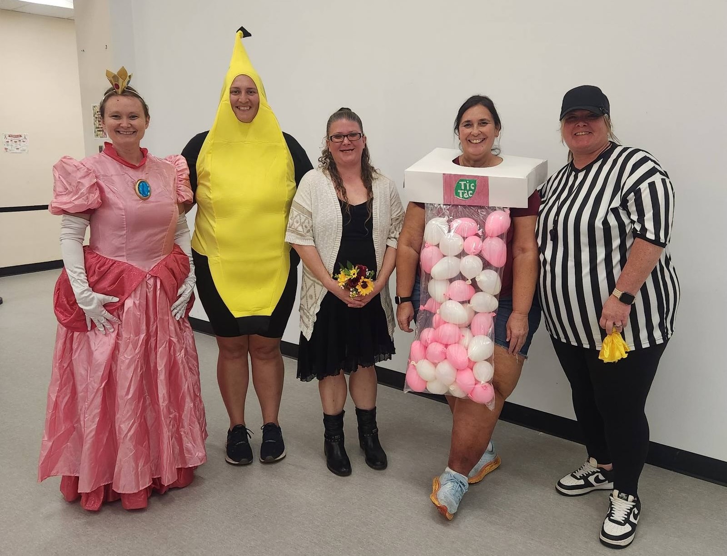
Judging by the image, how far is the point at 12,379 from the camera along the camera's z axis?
137 inches

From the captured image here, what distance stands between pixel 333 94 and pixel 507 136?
1140 millimetres

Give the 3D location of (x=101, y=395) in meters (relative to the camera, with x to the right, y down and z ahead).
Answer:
(-0.95, 0.42, 2.08)

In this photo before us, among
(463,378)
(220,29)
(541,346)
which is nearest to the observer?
(463,378)

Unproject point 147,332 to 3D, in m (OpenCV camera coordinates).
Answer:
(-0.80, 0.20, 2.14)

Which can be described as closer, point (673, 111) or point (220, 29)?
point (673, 111)

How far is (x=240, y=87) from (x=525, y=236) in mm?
1223

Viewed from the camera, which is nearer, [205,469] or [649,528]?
[649,528]

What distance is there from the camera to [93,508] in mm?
2150

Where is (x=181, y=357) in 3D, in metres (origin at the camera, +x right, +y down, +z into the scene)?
(-0.70, 0.31, 2.21)

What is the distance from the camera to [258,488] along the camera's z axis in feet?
7.56

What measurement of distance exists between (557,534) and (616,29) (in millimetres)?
1951

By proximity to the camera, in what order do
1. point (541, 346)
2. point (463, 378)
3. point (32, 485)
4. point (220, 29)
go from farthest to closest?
point (220, 29) > point (541, 346) > point (32, 485) > point (463, 378)

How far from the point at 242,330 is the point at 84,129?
129 inches

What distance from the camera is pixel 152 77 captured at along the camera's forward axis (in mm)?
4355

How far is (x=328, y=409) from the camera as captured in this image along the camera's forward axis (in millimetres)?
2420

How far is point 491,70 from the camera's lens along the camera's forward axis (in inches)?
106

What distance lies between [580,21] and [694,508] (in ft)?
6.49

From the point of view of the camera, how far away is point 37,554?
1.92 metres

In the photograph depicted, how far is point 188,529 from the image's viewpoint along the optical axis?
2047 mm

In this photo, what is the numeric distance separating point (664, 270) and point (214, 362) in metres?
2.79

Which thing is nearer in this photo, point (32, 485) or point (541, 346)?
point (32, 485)

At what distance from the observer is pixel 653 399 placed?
247cm
